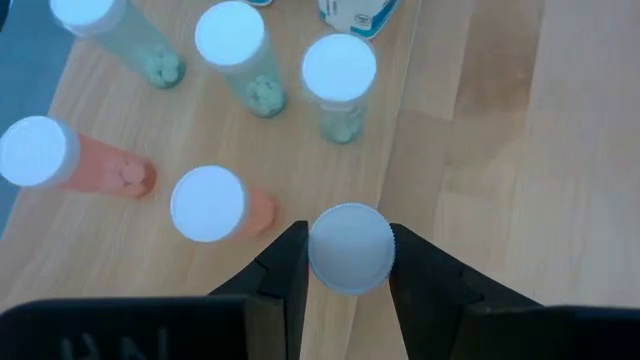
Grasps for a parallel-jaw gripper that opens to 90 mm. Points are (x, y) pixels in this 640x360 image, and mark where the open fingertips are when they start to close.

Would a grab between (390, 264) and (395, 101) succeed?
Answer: No

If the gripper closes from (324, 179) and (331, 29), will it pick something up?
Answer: Yes

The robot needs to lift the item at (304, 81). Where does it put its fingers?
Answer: [[283, 103], [395, 100]]

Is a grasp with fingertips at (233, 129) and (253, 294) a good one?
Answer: Yes

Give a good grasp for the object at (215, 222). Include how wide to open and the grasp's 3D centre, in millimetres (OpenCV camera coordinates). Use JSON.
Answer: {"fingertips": [[223, 266], [246, 156]], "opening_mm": 48, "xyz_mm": [-38, 11, 139]}

